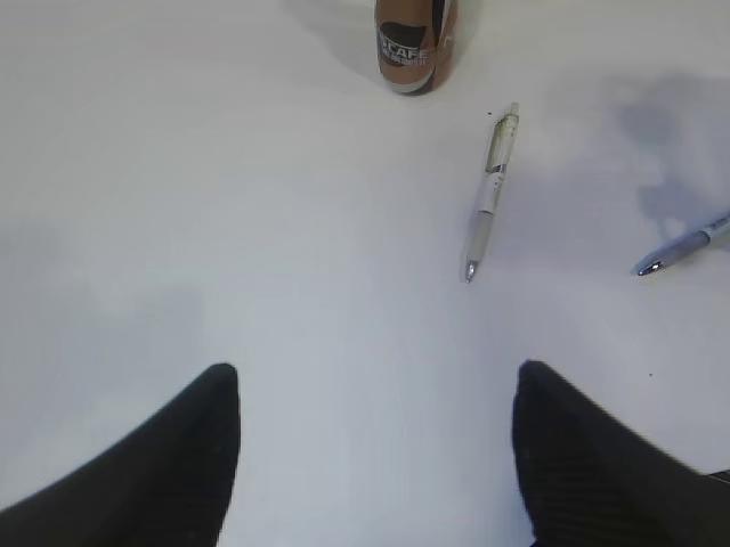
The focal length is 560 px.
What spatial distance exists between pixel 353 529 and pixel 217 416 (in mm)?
311

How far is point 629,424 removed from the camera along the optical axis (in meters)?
0.379

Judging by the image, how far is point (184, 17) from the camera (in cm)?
48.3

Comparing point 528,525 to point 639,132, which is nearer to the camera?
point 528,525

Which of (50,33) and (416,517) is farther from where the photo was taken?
(50,33)

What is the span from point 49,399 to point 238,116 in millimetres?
255

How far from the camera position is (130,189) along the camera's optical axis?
0.446 meters

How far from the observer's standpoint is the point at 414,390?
1.288ft

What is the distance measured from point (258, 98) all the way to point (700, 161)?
344 millimetres

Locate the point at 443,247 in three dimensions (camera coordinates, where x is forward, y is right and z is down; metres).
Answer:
(0.417, 0.058, -0.005)

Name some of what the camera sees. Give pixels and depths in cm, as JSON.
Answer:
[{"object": "bottle", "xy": [413, 39], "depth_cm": 37.9}, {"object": "white pen", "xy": [487, 194], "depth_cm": 41.7}]

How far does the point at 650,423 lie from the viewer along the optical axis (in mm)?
378

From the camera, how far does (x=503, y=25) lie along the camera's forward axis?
1.512 feet

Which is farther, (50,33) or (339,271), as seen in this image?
(50,33)

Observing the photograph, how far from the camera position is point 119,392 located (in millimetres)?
407

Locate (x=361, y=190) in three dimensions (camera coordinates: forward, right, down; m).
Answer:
(0.433, -0.004, -0.050)

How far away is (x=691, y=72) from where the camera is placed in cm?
44.0
